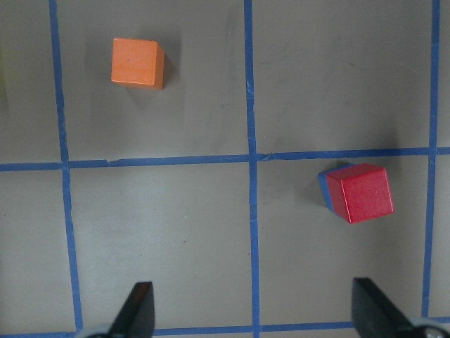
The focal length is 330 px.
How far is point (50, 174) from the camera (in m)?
0.43
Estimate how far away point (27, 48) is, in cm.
40.9
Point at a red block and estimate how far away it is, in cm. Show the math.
Pixel: (360, 190)
Edges: (331, 200), (389, 185)
Span in pixels = √((389 − 331)² + (200 − 185)²) = 60 px
Actual span ≈ 6.6 cm
Distance = focal length × actual span / span in pixels = 330 × 6.6 / 60 = 36.3 cm
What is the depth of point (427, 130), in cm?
42.6
